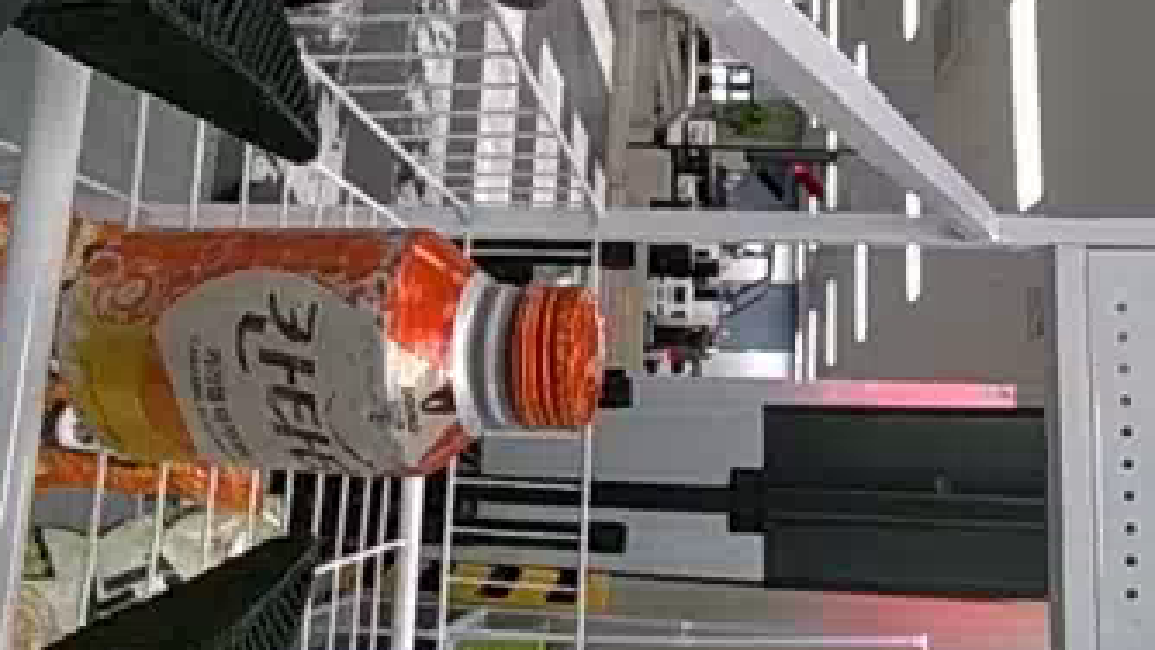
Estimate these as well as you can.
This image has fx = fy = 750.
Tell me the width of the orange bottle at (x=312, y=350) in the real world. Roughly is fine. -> 6 cm
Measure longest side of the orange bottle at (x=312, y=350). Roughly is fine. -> 13 cm
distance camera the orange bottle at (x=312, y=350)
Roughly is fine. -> 17 cm
